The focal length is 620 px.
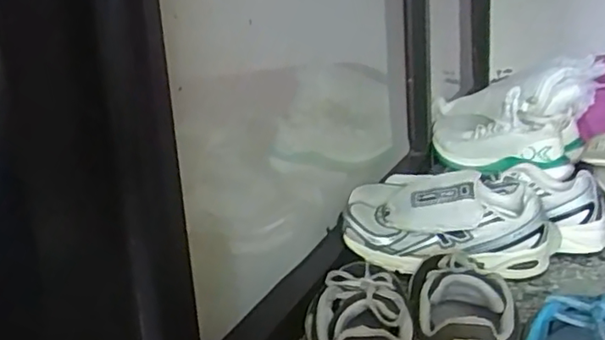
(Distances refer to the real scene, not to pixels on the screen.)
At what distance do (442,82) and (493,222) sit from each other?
1644 mm

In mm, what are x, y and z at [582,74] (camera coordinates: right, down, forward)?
(566, -195, 1263)

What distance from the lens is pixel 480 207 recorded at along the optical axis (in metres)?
0.714

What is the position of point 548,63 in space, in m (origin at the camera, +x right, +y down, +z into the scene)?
(0.501, -0.216, 1.270)

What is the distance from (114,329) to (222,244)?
42.0cm

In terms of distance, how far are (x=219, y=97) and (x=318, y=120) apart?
0.717 ft

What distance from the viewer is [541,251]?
72.3cm

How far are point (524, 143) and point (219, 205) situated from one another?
56.4 centimetres

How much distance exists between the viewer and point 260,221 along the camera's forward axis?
0.829 meters

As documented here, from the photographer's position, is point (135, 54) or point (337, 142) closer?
point (135, 54)

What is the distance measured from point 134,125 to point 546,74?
42.62 inches

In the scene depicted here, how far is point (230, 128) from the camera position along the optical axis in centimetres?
129.0

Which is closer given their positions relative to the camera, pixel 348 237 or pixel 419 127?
pixel 348 237

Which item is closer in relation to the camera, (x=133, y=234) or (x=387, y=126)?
(x=133, y=234)

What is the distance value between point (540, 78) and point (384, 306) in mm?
895

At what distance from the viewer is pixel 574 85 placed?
4.125 feet

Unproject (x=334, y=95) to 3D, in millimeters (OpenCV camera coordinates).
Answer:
(69, -163, 1356)

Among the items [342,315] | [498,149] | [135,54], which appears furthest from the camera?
[498,149]

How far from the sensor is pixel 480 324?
45.3 centimetres

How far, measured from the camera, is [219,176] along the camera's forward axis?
2.694ft

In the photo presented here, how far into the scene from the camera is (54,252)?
37.4cm

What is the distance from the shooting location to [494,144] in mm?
1127

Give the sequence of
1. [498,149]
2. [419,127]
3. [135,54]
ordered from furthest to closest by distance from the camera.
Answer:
[419,127], [498,149], [135,54]
